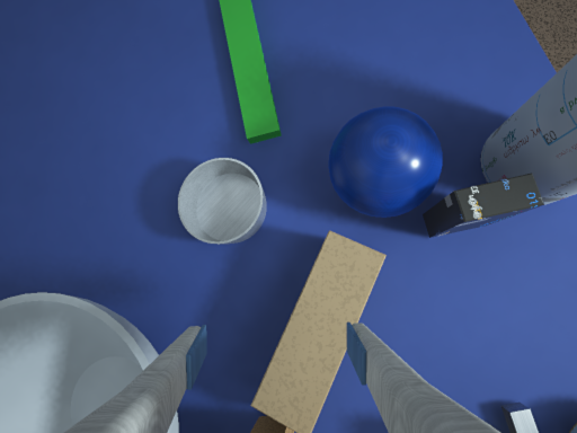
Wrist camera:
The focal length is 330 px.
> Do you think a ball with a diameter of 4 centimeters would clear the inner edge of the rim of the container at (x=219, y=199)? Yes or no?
yes
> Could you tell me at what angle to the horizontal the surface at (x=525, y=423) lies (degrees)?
0°
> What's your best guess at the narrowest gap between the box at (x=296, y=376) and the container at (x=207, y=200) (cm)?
5 centimeters
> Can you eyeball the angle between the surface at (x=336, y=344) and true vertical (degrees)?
90°
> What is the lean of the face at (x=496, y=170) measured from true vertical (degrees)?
0°
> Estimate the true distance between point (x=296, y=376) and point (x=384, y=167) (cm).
14 centimeters
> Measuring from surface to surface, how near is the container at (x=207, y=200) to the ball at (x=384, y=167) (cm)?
5 centimeters
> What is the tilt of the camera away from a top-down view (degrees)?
14°
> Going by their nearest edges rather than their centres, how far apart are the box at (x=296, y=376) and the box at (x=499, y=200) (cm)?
4 centimeters
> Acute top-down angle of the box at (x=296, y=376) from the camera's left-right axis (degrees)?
65°
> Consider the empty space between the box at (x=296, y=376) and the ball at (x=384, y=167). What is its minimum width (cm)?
2 centimeters
